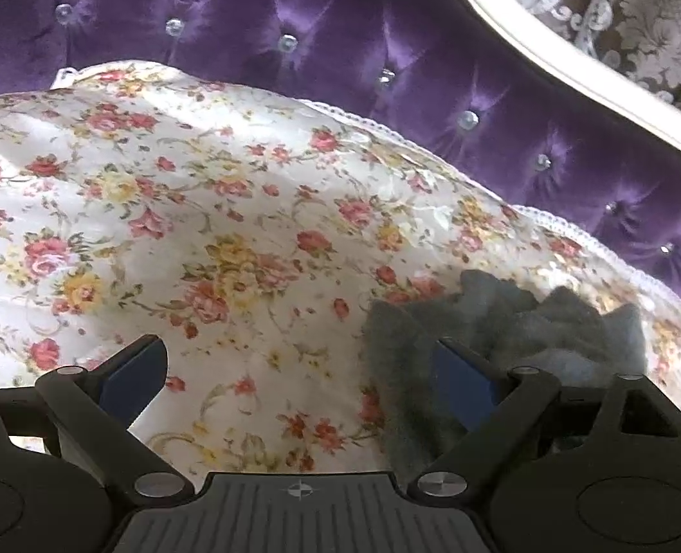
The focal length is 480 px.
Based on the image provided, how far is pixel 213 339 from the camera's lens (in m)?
0.23

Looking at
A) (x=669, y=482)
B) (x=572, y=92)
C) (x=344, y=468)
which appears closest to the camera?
(x=669, y=482)

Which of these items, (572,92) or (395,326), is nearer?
(395,326)

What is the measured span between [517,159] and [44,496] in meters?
0.48

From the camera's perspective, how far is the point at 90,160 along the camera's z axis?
0.894ft

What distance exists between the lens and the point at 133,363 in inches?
4.43

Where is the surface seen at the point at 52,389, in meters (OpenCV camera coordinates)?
(-0.057, 0.024, 0.083)

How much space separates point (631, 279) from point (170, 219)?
18.29 inches

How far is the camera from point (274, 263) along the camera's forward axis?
277 mm

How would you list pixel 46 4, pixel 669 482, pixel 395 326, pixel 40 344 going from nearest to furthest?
pixel 669 482
pixel 40 344
pixel 395 326
pixel 46 4

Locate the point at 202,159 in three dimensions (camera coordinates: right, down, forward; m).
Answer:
(-0.096, -0.082, 0.321)

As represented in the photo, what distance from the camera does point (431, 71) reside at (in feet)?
1.38

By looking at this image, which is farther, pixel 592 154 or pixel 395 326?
pixel 592 154

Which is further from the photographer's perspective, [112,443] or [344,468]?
[344,468]

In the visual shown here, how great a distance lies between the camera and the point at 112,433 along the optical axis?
0.07 meters

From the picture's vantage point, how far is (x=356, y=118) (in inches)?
17.44

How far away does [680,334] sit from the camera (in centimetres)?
41.6

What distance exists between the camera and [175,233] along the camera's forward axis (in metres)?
0.26

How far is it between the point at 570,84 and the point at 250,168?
0.33 metres

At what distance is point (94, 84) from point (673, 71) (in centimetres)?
57.7

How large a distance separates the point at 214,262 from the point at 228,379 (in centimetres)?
7.4

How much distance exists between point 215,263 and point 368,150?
6.62 inches

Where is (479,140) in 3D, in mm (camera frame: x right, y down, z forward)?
(140, -132, 451)
